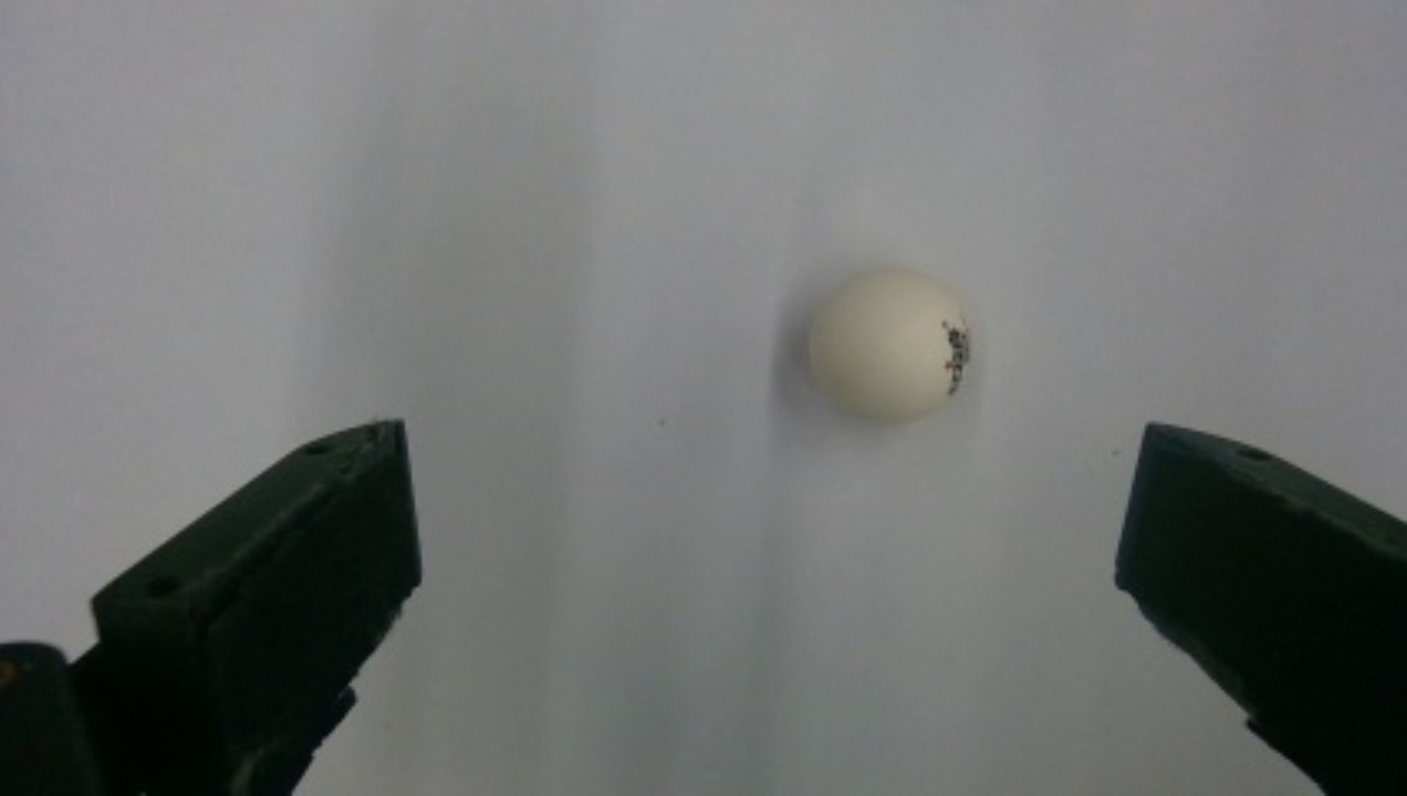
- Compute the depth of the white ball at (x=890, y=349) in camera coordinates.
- I'd say 16.9 cm.
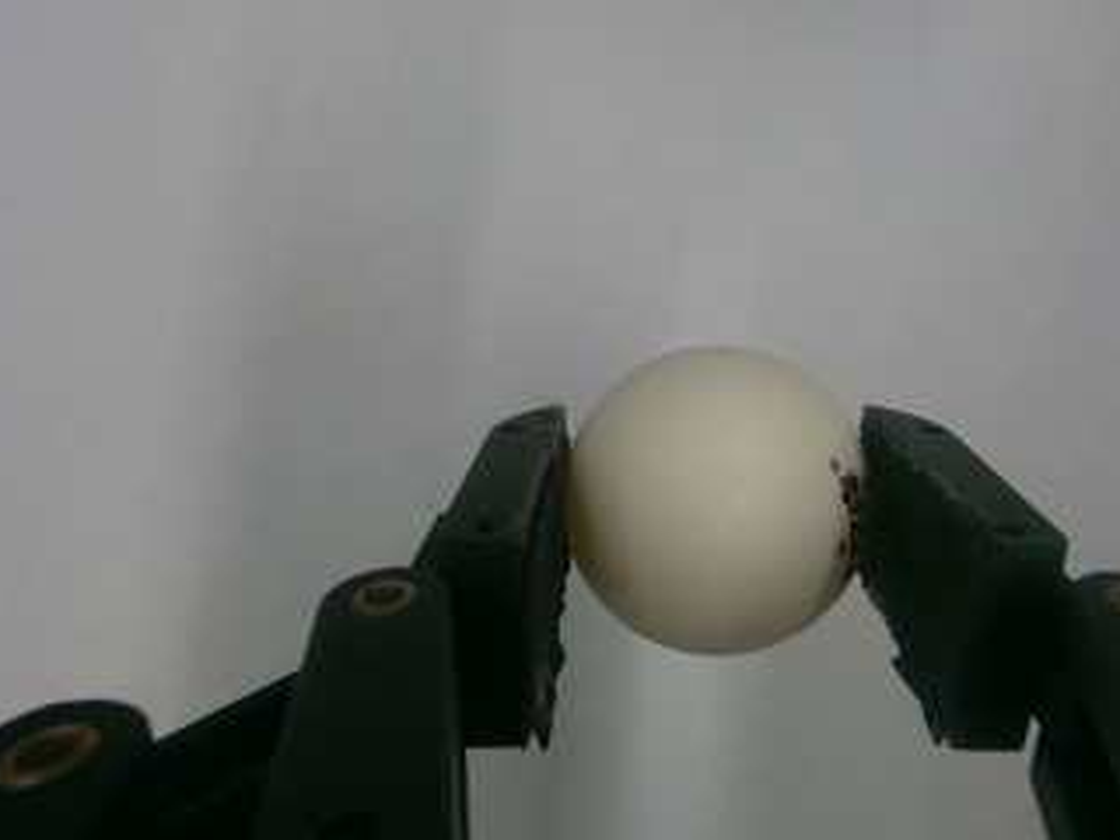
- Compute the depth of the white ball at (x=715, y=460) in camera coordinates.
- I'd say 7.9 cm.
